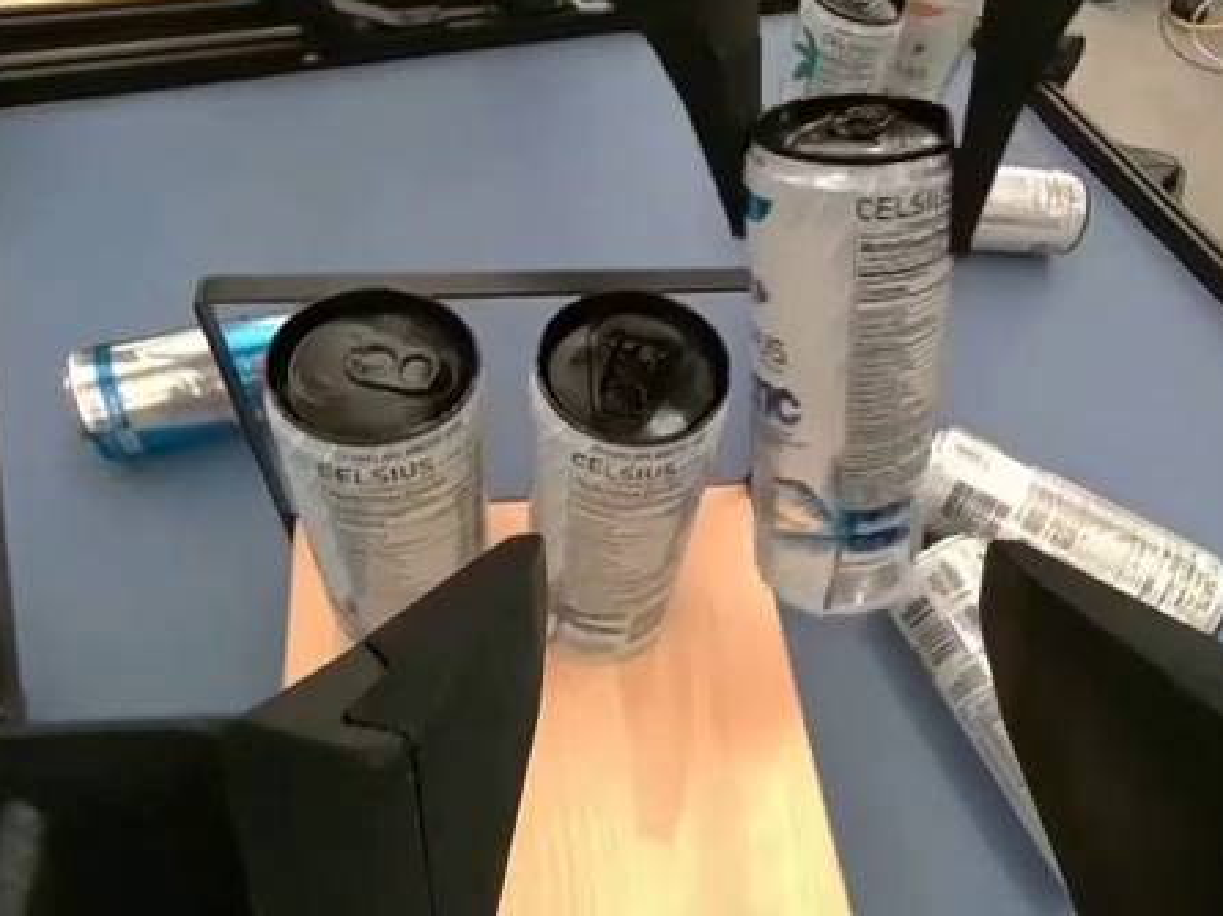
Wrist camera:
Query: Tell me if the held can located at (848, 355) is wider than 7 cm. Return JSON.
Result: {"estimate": false}
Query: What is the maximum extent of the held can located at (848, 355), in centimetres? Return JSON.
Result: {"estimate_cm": 15.5}
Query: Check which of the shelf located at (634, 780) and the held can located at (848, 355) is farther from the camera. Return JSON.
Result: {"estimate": "shelf"}
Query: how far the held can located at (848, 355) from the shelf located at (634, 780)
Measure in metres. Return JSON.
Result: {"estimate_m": 0.182}
